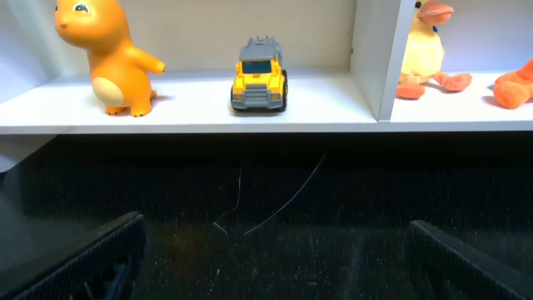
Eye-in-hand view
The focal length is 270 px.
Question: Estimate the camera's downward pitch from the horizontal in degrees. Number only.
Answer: 34

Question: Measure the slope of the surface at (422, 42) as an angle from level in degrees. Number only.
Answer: 53

